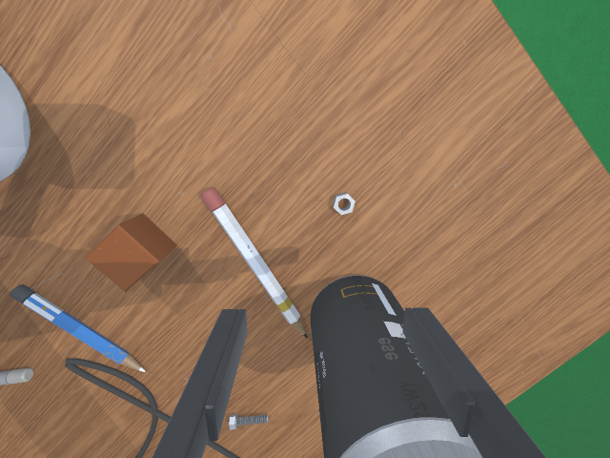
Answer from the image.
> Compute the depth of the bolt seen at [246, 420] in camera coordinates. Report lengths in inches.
Looking through the camera, the bolt seen at [246, 420] is about 9.5 inches away.
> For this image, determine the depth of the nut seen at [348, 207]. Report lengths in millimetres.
The depth of the nut seen at [348, 207] is 195 millimetres.
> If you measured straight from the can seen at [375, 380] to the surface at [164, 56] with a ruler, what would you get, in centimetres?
From the can seen at [375, 380] to the surface at [164, 56] it is 20.2 centimetres.
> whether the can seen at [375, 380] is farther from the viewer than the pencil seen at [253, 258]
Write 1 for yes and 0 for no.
0
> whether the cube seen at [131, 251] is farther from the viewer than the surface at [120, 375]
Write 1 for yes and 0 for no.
0
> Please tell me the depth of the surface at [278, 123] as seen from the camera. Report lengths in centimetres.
The distance from the camera to the surface at [278, 123] is 18.2 centimetres.
